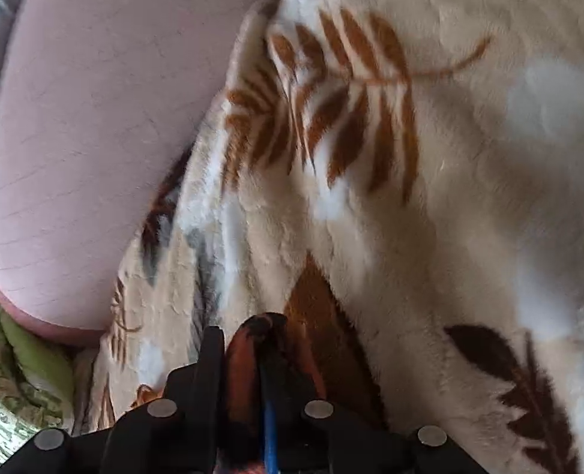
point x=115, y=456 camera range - 5.7 cm.
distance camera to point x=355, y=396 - 14.9 cm.
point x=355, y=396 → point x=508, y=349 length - 7.1 cm.
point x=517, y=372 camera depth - 10.1 cm.
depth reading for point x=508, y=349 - 10.4 cm.
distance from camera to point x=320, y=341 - 16.7 cm.
